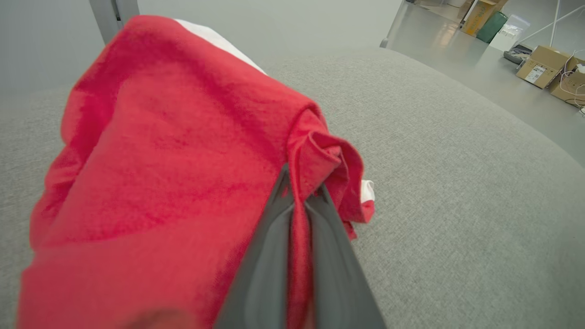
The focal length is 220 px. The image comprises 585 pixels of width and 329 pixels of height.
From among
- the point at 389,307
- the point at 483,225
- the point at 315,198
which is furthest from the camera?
the point at 483,225

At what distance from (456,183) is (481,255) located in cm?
7.2

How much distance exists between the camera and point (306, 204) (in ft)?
0.27

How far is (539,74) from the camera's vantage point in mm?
1802

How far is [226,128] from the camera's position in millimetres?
110

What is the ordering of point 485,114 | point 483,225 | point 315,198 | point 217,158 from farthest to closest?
point 485,114 → point 483,225 → point 217,158 → point 315,198

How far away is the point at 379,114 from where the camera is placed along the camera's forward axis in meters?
0.27

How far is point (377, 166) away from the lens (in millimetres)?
208

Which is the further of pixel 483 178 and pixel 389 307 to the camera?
pixel 483 178

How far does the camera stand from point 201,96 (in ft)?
0.37

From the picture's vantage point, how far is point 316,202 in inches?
3.33

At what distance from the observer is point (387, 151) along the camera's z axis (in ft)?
0.74

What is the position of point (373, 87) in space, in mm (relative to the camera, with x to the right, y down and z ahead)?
(118, -102, 326)

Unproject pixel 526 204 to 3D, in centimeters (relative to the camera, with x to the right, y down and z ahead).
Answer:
(24.4, 4.9, 22.3)

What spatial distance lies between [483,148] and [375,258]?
23.9 cm

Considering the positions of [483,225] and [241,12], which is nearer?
[483,225]

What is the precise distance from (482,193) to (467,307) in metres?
0.12

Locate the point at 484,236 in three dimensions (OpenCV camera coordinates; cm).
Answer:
(16.2, 6.6, 18.4)

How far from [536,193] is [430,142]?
0.13m

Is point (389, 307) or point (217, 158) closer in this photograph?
point (217, 158)

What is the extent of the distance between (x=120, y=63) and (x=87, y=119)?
0.122ft

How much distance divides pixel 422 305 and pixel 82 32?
640 millimetres

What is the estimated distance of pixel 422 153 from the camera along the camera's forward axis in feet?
0.78
